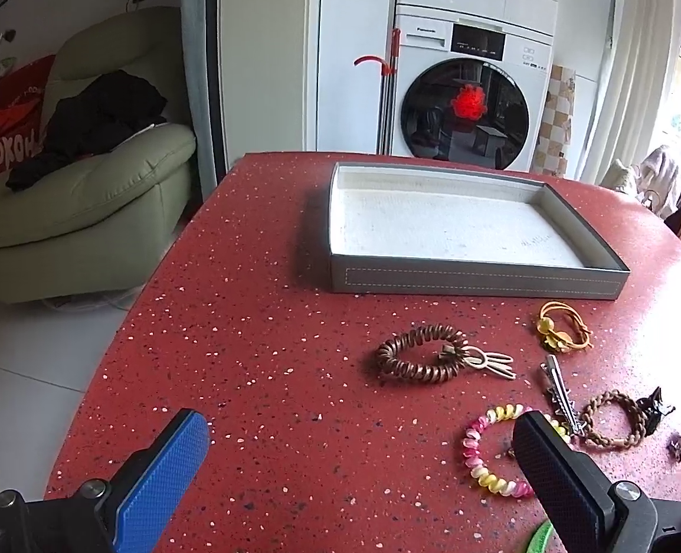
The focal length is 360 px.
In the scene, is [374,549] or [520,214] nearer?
[374,549]

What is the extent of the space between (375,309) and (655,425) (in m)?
0.23

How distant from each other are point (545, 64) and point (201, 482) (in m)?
1.51

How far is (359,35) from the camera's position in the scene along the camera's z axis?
1092 mm

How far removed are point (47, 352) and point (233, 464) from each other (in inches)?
46.23

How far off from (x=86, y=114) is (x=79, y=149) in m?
0.14

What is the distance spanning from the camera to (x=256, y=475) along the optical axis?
0.17m

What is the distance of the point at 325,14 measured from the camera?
105.0 cm

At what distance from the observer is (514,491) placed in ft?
0.50

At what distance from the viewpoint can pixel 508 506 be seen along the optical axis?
15.1 centimetres

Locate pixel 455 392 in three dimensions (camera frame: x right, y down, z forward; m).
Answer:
(0.073, 0.073, 0.215)

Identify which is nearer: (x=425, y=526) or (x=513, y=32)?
(x=425, y=526)

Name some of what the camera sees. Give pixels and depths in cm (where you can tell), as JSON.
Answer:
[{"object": "green sofa", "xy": [78, 210], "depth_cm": 78.3}, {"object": "pink-yellow coil tie", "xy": [488, 458]}, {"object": "empty grey tray", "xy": [473, 275], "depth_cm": 27.7}, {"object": "silver clip", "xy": [562, 396], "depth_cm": 19.8}, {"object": "braided band", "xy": [612, 420]}, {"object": "yellow hair tie", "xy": [565, 326]}]

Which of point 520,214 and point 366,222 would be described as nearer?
point 366,222

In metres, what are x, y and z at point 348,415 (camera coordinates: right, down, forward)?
(0.004, 0.081, 0.203)

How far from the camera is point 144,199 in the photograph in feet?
2.76

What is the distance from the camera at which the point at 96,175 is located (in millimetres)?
777

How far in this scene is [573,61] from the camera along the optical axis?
111.2 cm
